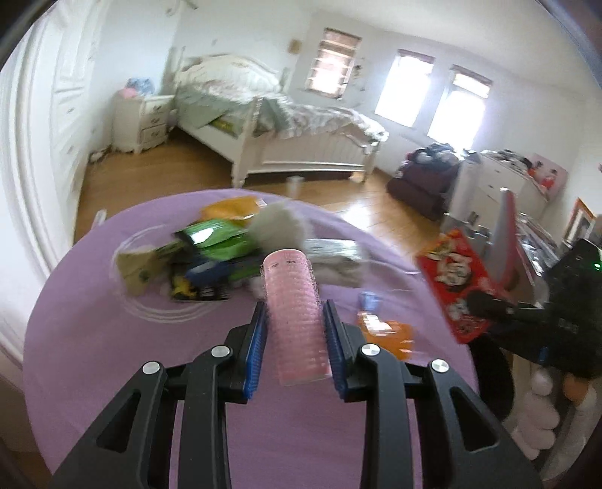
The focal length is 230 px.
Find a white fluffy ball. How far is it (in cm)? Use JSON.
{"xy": [278, 226], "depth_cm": 25.2}
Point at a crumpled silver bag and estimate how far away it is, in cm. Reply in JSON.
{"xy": [335, 260], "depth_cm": 24.4}
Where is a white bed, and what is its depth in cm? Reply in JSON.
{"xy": [285, 143], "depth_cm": 165.8}
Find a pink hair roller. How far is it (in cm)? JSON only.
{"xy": [295, 309], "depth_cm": 10.9}
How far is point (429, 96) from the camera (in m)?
2.62
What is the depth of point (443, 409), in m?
0.04
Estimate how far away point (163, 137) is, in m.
2.17
